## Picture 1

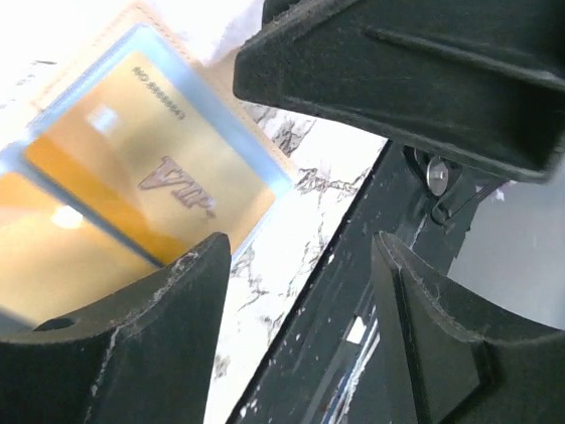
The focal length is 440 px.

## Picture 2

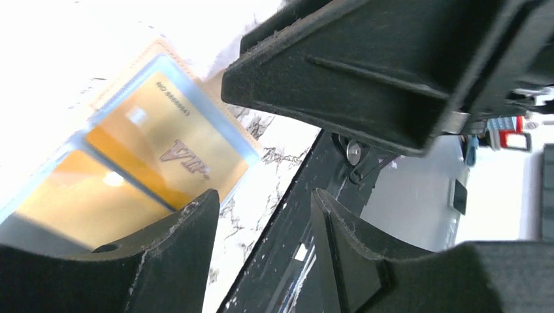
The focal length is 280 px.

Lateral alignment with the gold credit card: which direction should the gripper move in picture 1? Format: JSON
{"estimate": "left"}

